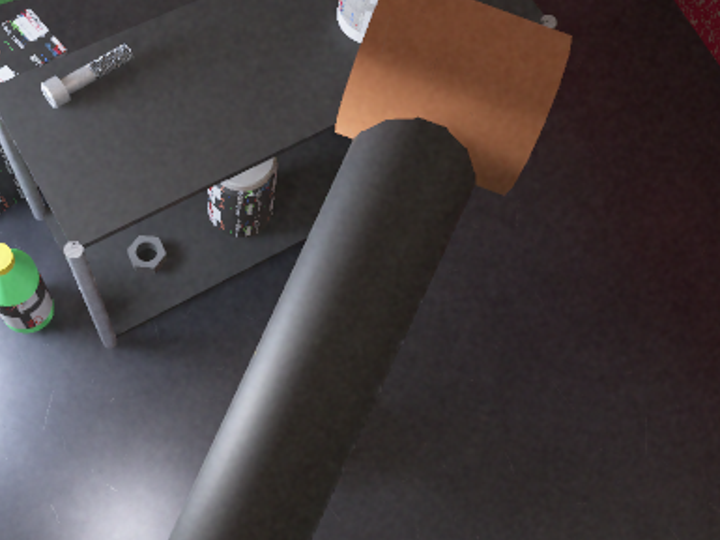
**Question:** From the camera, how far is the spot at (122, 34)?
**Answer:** I'd estimate 34 in.

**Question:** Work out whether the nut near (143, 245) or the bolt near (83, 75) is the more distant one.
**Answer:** The nut is further.

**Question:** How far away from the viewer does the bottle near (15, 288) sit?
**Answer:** It's roughly 36 in from the lens.

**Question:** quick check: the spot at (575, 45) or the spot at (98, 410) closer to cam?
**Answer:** The nearer one is the spot at (98, 410).

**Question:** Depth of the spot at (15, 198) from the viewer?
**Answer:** About 42 in from the camera.

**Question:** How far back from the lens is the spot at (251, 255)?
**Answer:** Its depth is about 42 in.

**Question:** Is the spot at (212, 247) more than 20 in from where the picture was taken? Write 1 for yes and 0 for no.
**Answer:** 1

